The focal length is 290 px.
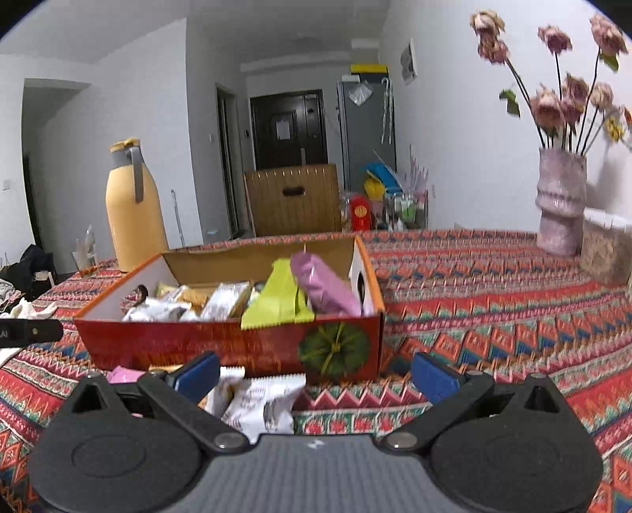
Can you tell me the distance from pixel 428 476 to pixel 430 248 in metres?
0.582

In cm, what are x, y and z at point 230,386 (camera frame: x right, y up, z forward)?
(-7.3, -8.6, 23.1)

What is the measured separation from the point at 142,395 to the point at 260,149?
16.474ft

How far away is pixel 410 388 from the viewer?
234 mm

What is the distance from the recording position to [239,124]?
3.793 metres

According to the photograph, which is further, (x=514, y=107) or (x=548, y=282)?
(x=514, y=107)

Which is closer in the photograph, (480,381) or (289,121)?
(480,381)

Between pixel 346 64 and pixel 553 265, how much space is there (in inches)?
186.26

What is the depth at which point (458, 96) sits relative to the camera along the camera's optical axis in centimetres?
113.0

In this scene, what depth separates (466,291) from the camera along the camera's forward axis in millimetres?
387

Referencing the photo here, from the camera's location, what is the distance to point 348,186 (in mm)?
2948

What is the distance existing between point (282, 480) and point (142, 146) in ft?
10.720

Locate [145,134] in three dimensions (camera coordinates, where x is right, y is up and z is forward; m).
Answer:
(-1.743, 1.525, 2.320)

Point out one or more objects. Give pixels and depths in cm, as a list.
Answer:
- green packet (283, 300): 23.6 cm
- purple-pink packet (324, 288): 24.4 cm

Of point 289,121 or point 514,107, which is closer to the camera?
point 514,107

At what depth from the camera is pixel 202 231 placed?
109.76 inches

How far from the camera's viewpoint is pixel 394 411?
213mm

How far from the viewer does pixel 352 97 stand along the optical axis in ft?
8.409
